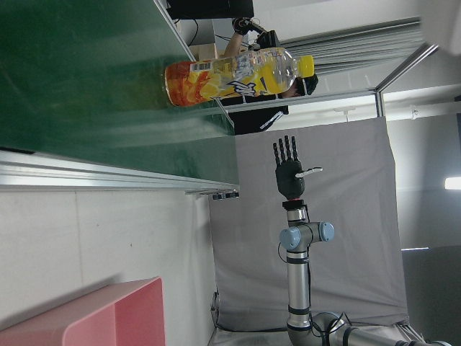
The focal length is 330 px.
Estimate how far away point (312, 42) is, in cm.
277.6
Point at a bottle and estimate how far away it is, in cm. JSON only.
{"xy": [268, 71], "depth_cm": 49.3}
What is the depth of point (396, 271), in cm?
160.6
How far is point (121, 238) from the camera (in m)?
0.738
